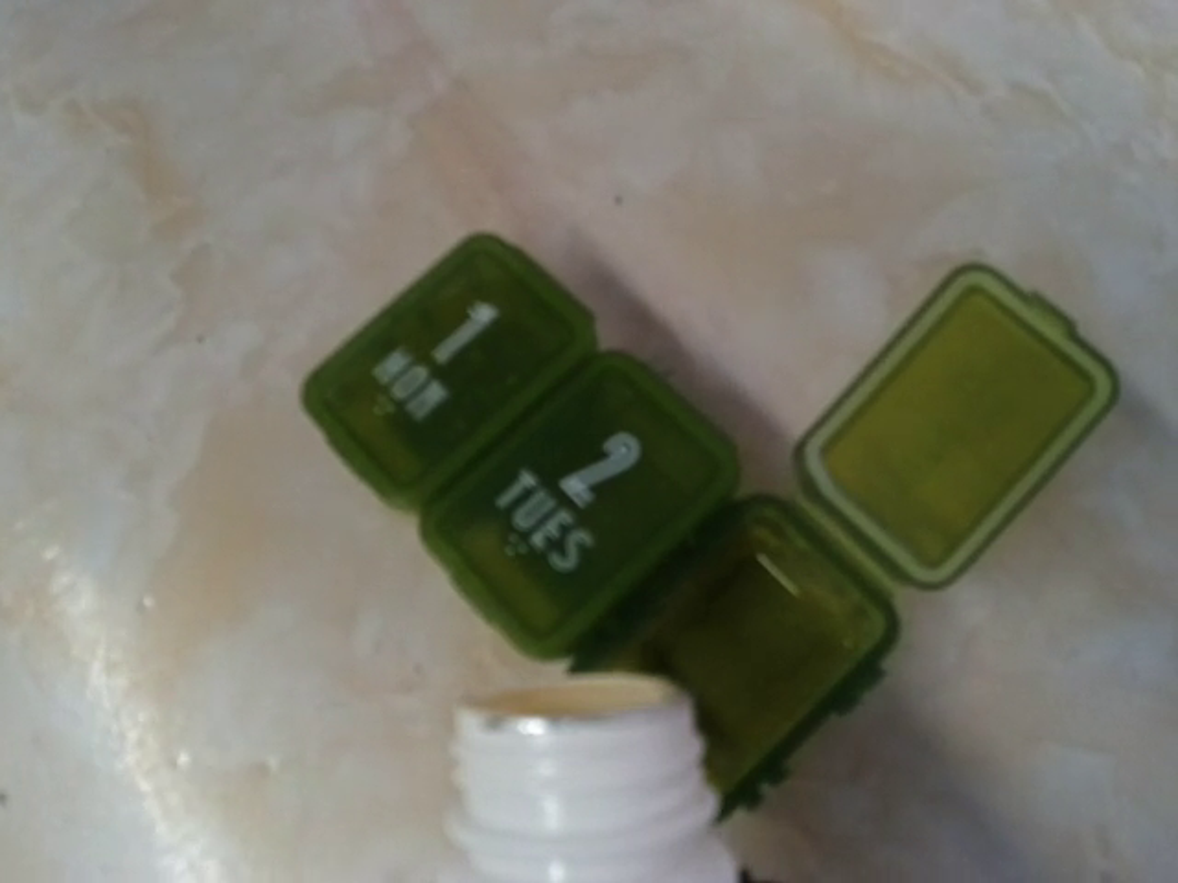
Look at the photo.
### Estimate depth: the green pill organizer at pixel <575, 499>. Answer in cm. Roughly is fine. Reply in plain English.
It's roughly 13 centimeters from the lens.

